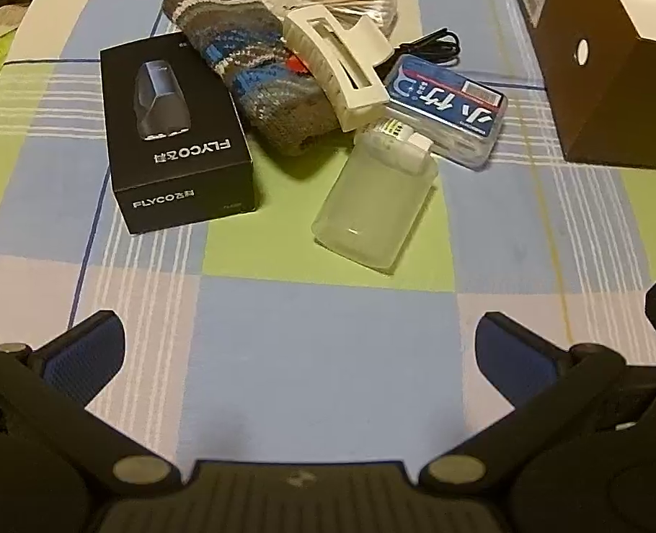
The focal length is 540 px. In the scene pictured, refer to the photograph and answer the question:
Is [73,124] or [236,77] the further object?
[73,124]

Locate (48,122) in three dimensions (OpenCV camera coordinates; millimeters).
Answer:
(-205, -100, 346)

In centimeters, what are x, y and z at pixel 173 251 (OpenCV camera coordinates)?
(-9.2, -0.8, 31.2)

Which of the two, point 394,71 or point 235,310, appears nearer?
point 235,310

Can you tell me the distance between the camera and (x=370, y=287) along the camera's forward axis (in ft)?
1.022

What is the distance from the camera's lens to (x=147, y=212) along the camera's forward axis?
0.296m

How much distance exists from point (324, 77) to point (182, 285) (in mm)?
155

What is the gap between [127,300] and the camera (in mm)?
297

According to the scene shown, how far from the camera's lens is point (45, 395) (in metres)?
0.078

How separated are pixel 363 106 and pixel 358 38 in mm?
54

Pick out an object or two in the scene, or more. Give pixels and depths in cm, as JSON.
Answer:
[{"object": "translucent bottle", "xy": [376, 197], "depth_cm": 32.4}]

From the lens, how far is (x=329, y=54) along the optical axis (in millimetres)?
313

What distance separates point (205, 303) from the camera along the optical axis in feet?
0.985

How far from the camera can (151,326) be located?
291 mm

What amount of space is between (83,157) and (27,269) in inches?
3.51

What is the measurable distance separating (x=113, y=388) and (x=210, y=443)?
0.061m

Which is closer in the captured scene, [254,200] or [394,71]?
[254,200]

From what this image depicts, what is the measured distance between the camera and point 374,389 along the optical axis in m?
0.286
